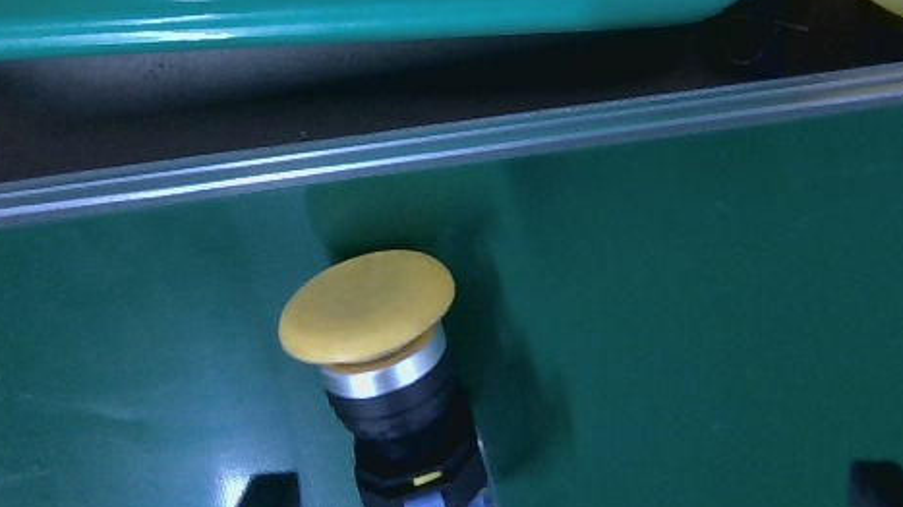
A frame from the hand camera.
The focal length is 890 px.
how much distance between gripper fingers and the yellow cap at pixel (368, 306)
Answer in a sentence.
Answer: The yellow cap at pixel (368, 306) sits 2.4 inches from the gripper's fingertips.
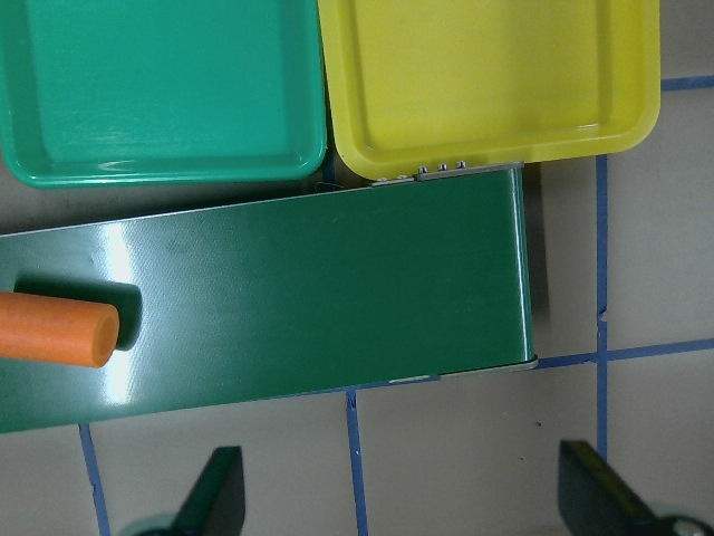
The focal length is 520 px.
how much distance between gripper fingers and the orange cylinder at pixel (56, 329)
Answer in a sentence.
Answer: The orange cylinder at pixel (56, 329) sits 11.6 inches from the gripper's fingertips.
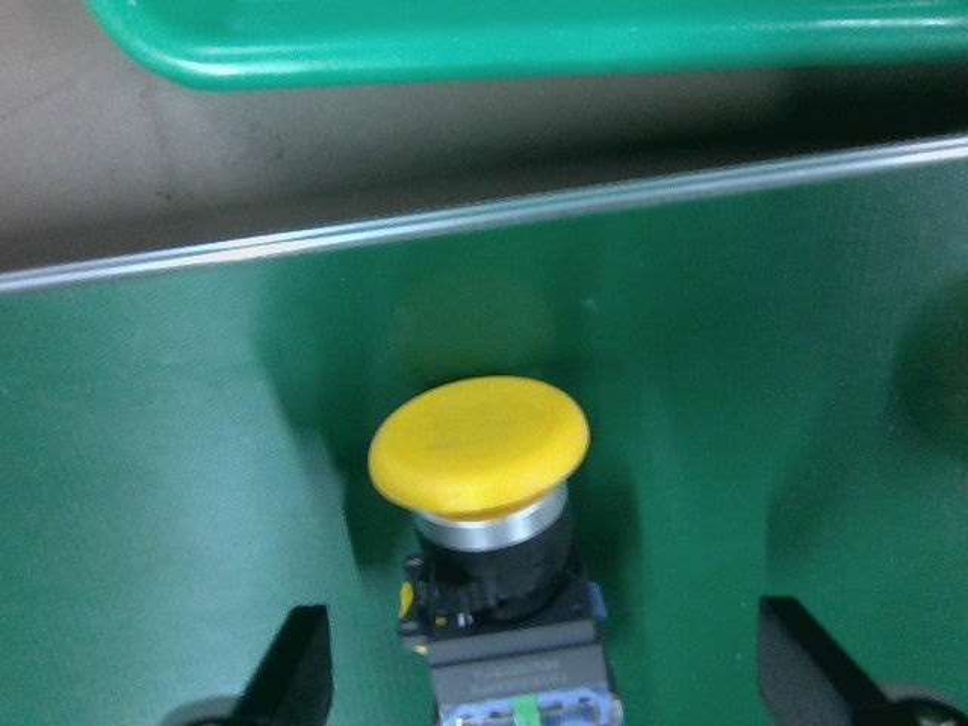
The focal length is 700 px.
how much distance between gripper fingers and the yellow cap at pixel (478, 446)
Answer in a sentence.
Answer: The yellow cap at pixel (478, 446) sits 2.2 inches from the gripper's fingertips.
